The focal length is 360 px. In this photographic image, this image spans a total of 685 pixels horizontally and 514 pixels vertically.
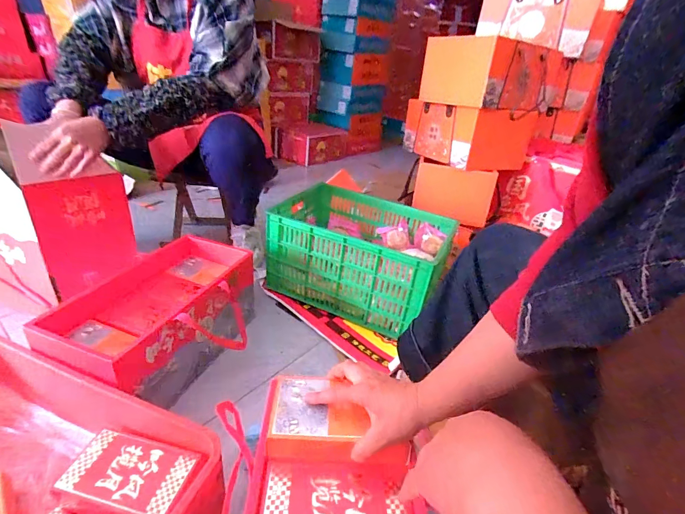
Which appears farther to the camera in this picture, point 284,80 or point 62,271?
point 284,80

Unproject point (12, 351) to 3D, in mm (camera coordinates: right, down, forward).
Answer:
(-561, 162, 621)

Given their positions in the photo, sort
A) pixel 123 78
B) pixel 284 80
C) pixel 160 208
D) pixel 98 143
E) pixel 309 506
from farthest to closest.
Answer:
pixel 284 80
pixel 160 208
pixel 123 78
pixel 98 143
pixel 309 506

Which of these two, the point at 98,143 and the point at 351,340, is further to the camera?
the point at 351,340

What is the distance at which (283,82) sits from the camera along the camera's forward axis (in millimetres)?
2454

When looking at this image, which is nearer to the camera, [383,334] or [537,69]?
[383,334]

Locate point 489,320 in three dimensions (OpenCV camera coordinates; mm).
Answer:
(159, 69, 394)

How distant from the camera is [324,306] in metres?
1.063

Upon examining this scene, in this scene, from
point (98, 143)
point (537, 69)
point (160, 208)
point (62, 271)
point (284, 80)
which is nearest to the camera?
point (98, 143)

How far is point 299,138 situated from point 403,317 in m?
1.932

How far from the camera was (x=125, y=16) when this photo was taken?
93.5 cm

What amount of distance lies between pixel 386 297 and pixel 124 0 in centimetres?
100.1

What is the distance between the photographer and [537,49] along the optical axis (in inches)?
43.14

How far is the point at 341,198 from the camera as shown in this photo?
1293mm

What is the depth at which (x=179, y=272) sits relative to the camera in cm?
89.5

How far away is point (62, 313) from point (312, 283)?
22.77 inches

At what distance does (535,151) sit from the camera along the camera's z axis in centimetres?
126.2

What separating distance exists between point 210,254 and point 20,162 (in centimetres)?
41.7

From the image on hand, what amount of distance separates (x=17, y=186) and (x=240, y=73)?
1.958 feet

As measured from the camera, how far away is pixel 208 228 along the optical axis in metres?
1.539

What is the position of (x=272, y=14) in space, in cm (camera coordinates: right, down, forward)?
(-39.6, -137.8, 207.0)

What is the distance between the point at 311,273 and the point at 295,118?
1.878m

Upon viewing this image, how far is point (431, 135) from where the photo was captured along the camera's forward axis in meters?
1.317
